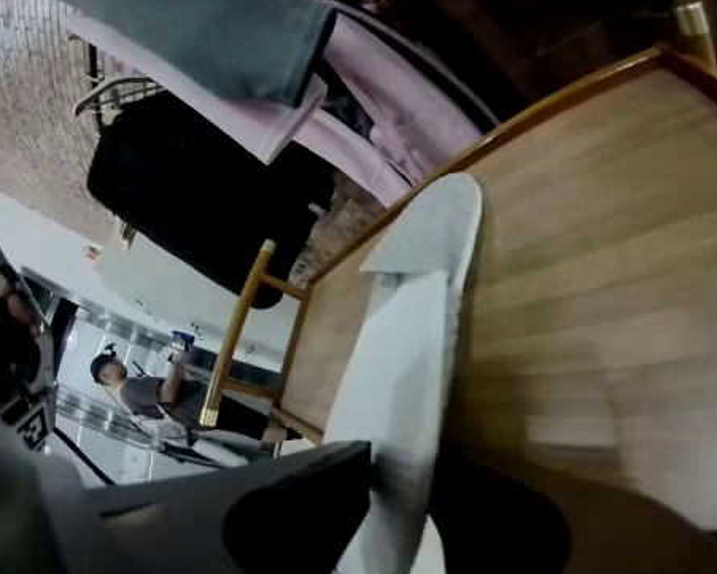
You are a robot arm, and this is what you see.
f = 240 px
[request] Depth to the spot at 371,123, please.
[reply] Approx. 36.7 centimeters
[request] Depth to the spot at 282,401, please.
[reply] Approx. 42.0 centimeters
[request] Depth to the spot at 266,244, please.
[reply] Approx. 53.1 centimeters
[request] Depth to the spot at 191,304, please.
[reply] Approx. 142.9 centimeters
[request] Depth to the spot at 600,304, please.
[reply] Approx. 7.5 centimeters
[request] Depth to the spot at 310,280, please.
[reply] Approx. 53.0 centimeters
